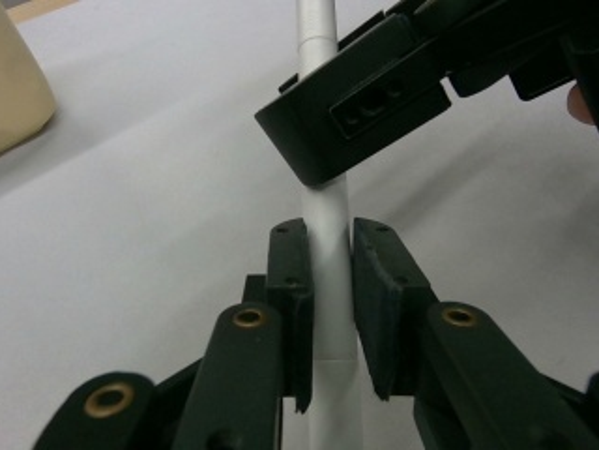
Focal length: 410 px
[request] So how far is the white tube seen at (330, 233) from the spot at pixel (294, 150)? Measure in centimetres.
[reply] My estimate is 2.0 cm.
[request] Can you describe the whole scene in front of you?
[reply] My two black gripper fingers, with brass-coloured fittings, are on either side of a slim white cylindrical object. A second black mechanical part reaches in from the upper right and meets the same object, and what looks like a fingertip shows at the right edge. The background is a plain whitish surface, with part of a beige object at the upper left.
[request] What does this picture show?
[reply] A white, rod-like object is held between two black gripper fingers above a pale surface, with another black device also gripping or touching it.
